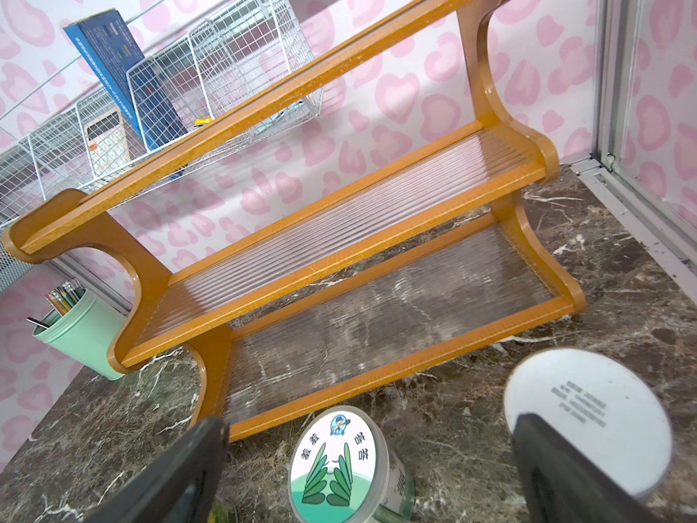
Prompt: Can you tell how far the leaf-lid jar @ (x=334, y=462) is from the camera, in cm? Round it. Write numbers in words.
Response: Twenty-four centimetres

Prompt: What's the z-distance of the spot at (x=467, y=239) from the camera, in cm? Round it. Write numbers in words.
Response: Forty-five centimetres

Prompt: Looking from the camera, how much further away is the spot at (x=672, y=220) than the spot at (x=413, y=15), in cm? Round it. Write numbers in words.
Response: Fifteen centimetres

Prompt: Judging by depth only, is the spot at (x=90, y=50) nearer to the viewer than the spot at (x=228, y=225)? (yes/no)
Response: Yes

Prompt: Compare the depth of the spot at (x=619, y=509) and the spot at (x=492, y=286). Which is farther?
Response: The spot at (x=492, y=286)

Prompt: Tell me the distance between the spot at (x=619, y=509) and the leaf-lid jar @ (x=334, y=462). Report lengths in cm. Round it. Write numbers in words.
Response: Twenty-two centimetres

